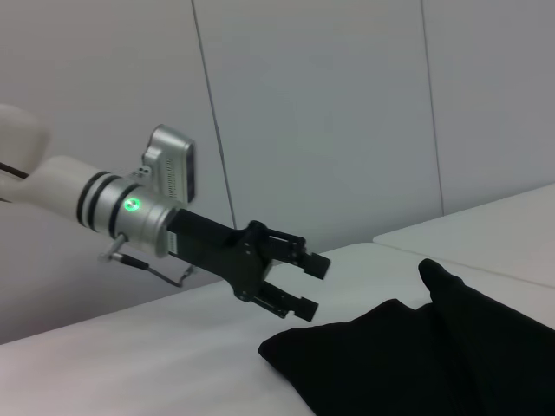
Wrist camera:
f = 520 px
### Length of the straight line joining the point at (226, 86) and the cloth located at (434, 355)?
Around 54 centimeters, point to point.

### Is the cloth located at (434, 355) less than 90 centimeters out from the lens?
yes

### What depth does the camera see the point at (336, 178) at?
The depth is 91 centimeters.

